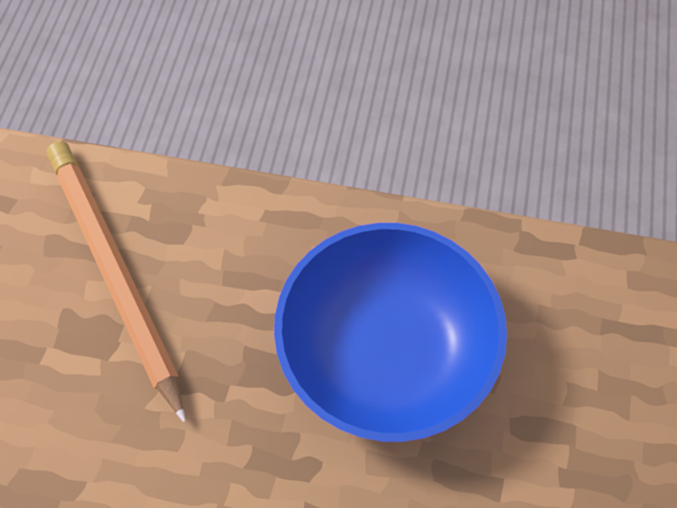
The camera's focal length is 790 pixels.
| Euclidean distance the bowl at pixel (390, 332) to the surface at (159, 377) | 4 inches |
| Euclidean distance the surface at (73, 154) to the pencil at pixel (117, 276) | 3 inches |
| Euclidean distance the surface at (257, 79) to the surface at (591, 133) | 25 inches |
| Euclidean distance the surface at (584, 427) to the surface at (365, 322) | 4 inches |
| the pencil at pixel (117, 276) depth estimate | 13 inches |
